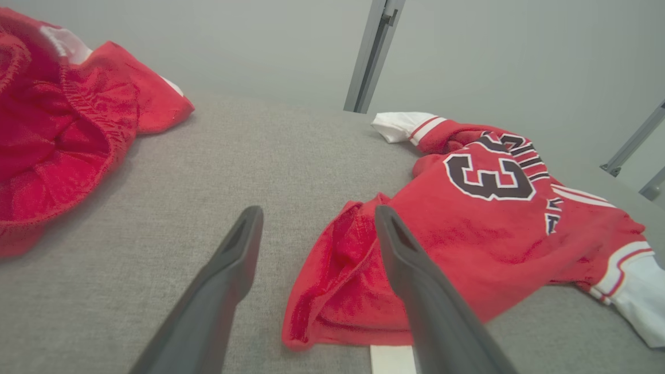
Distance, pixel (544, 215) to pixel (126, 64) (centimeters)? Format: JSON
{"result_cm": 39.5}

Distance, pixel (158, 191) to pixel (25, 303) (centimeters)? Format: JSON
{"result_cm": 9.8}

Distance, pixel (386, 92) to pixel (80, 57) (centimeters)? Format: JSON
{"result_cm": 63.2}

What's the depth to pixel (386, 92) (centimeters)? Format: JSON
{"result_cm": 72.5}

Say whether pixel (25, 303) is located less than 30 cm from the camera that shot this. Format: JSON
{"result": true}

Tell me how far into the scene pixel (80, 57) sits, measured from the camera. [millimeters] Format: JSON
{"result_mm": 212}

